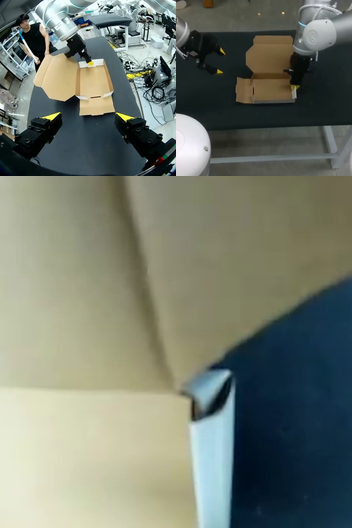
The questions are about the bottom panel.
Estimate how far from the lens pixel x=119, y=433 is. Round it.
=> About 0.10 m.
Estimate the distance between the camera and pixel x=176, y=480. Round it.
=> About 0.10 m.
I need the actual distance from pixel x=0, y=417 to pixel x=155, y=492, not the on-screen one. Round it.
=> About 0.07 m.
Work out how far pixel x=88, y=435 is from the camera's viewpoint. Round it.
=> About 0.10 m.
What's the distance to pixel x=155, y=492 from the camera position? Round it.
=> About 0.10 m.
